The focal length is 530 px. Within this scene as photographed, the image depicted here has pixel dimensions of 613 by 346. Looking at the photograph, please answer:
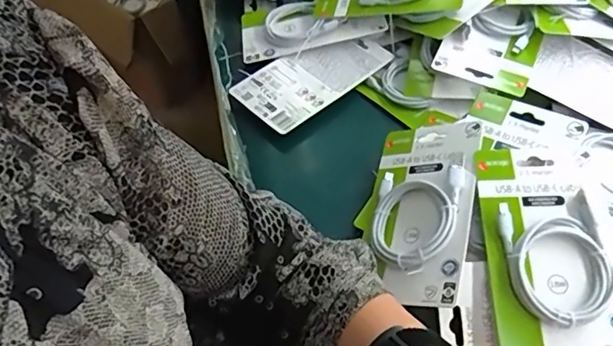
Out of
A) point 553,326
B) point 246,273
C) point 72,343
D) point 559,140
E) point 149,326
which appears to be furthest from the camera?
point 559,140

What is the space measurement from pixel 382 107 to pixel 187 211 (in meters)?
0.348

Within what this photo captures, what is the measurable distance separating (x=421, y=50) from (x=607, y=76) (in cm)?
20.3

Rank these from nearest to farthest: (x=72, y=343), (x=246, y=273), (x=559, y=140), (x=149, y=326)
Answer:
(x=72, y=343)
(x=149, y=326)
(x=246, y=273)
(x=559, y=140)

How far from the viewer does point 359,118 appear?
23.73 inches

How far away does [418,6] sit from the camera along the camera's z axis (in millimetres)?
620

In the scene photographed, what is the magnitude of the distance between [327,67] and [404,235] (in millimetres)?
257

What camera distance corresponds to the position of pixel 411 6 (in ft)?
2.014

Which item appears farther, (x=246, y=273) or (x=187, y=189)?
(x=246, y=273)

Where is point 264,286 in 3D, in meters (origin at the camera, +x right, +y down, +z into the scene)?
(-0.029, 0.078, 0.361)

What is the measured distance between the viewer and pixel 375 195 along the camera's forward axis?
503 millimetres

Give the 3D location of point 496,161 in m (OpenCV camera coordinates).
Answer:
(0.165, -0.010, 0.456)

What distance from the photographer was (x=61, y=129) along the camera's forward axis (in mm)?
241

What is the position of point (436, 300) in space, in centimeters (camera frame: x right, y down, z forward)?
(10.2, 10.0, 41.2)

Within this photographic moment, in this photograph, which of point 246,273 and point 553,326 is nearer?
point 246,273

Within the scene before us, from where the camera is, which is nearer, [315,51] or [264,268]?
[264,268]

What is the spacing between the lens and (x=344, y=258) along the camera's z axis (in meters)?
0.362

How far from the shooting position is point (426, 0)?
2.020 feet

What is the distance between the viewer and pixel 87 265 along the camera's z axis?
233 mm

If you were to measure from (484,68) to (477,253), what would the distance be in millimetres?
232

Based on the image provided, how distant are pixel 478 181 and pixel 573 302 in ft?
0.386

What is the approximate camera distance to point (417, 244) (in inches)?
17.23

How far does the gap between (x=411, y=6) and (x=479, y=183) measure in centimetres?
26.3
